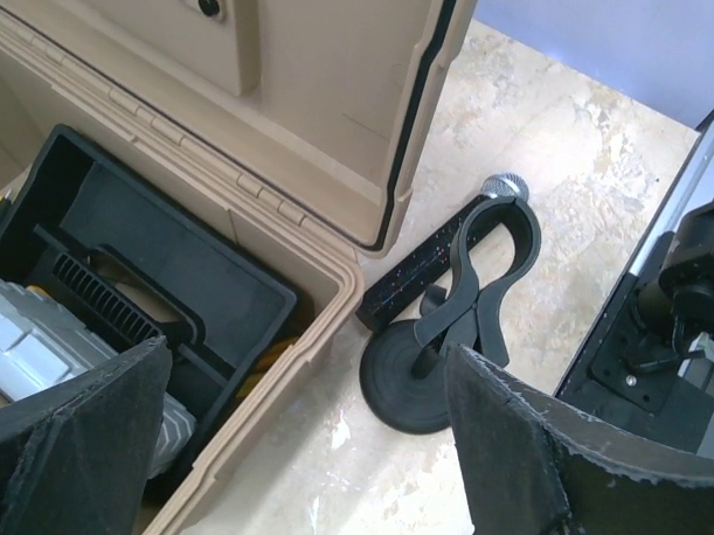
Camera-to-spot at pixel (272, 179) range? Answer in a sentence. The spot at pixel (272, 179) sits 353 millimeters from the camera.
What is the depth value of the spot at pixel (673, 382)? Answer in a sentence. The camera is separated from the spot at pixel (673, 382) by 475 millimeters.
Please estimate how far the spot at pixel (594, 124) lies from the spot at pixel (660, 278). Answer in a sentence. Measured in 3D, the distance from the spot at pixel (594, 124) to the spot at pixel (660, 278) is 286 millimeters.
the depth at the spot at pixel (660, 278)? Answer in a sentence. The range from the camera to the spot at pixel (660, 278) is 429 millimeters.
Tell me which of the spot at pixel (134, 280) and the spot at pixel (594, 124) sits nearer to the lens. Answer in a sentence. In this photo, of the spot at pixel (134, 280) and the spot at pixel (594, 124), the one closer to the camera is the spot at pixel (134, 280).
